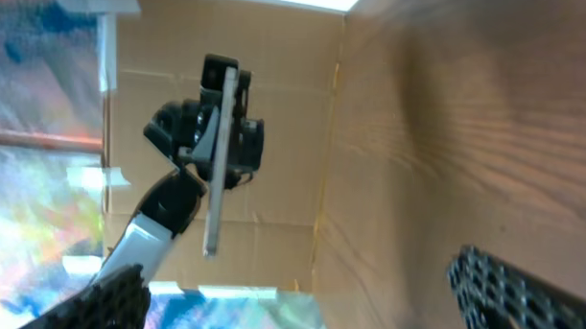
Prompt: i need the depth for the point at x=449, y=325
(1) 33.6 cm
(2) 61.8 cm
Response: (1) 33.6 cm

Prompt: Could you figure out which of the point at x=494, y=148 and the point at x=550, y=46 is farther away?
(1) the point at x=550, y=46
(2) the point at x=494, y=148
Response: (2) the point at x=494, y=148

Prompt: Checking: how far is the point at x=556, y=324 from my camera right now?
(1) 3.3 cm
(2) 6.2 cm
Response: (2) 6.2 cm

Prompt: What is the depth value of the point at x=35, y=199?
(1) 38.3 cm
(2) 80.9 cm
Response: (2) 80.9 cm

